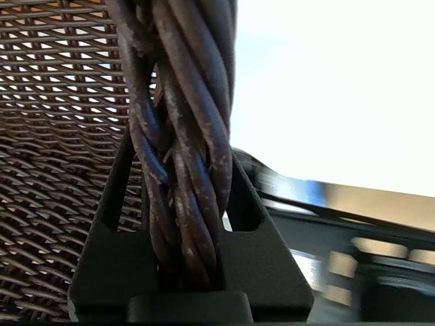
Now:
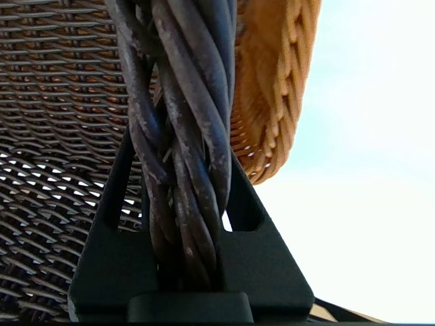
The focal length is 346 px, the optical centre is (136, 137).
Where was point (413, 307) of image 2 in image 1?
[369, 182]
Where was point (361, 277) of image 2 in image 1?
[318, 160]
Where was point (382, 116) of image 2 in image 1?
out of view
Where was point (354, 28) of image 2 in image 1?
out of view
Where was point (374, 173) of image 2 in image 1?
[308, 45]
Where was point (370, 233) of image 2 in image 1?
[317, 110]
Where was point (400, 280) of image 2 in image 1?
[352, 155]
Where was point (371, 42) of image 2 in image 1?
out of view
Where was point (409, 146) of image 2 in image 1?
[331, 11]
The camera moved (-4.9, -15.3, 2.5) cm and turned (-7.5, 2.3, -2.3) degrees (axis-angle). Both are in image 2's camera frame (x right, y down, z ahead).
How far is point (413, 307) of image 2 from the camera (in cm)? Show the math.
Match in image 1: (369, 182)
Lens distortion: small
Without the rotation = (369, 182) rotated by (7.5, -2.3, 2.3) degrees = (346, 145)
Parallax in y = 145 - 307 = -162 px
Pixels from centre = 145 - 137 = 8 px
Depth = (focal length * move down - pixels from centre * move ahead) / parallax = (346 * (-15.3) - 8 * 2.5) / (-162) = (-5293.8 - 20) / (-162) = -5313.8 / (-162) = 32.8 cm
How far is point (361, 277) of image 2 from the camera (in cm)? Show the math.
Match in image 1: (318, 160)
Lens distortion: small
Without the rotation = (318, 160) rotated by (7.5, -2.3, 2.3) degrees = (300, 122)
Parallax in y = 122 - 277 = -155 px
Pixels from centre = 122 - 137 = -15 px
Depth = (focal length * move down - pixels from centre * move ahead) / parallax = (346 * (-15.3) - (-15) * 2.5) / (-155) = (-5293.8 - (-37.5)) / (-155) = -5256.3 / (-155) = 33.9 cm
